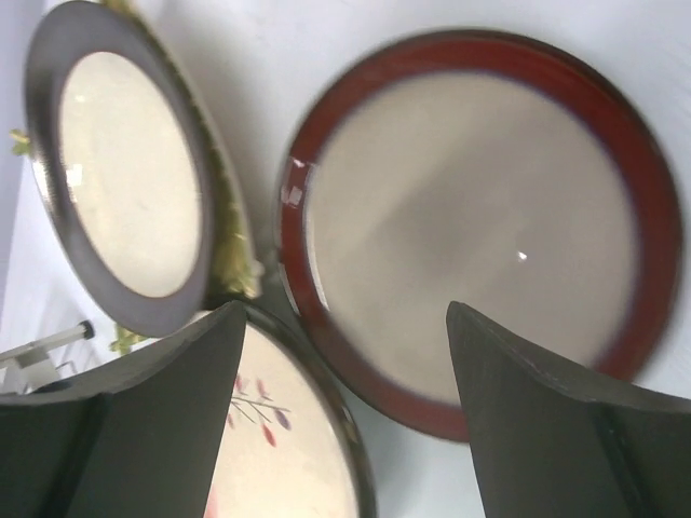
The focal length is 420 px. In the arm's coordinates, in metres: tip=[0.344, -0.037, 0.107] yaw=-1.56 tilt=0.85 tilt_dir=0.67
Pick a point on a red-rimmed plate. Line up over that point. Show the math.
Red-rimmed plate: at (471, 167)
Going straight down, the gripper lands at: (441, 265)
Error right in the picture ~ 0.014 m
Error up in the picture ~ 0.050 m
Picture right, in the arm's axes = (cos(yaw), sin(yaw)) = (cos(-1.56), sin(-1.56)) = (0.011, -1.000)
Picture up, in the arm's axes = (-sin(yaw), cos(yaw)) = (1.000, 0.011)
Move = error right * picture right + error up * picture up = 0.014 * (0.011, -1.000) + 0.050 * (1.000, 0.011) = (0.050, -0.013) m
Target = tip + move = (0.344, -0.037) + (0.050, -0.013) = (0.394, -0.050) m
Length of the move = sqrt(0.050**2 + (-0.013)**2) = 0.052 m
Lined up before the move (within 0.02 m)? 0.052 >= 0.02, so no
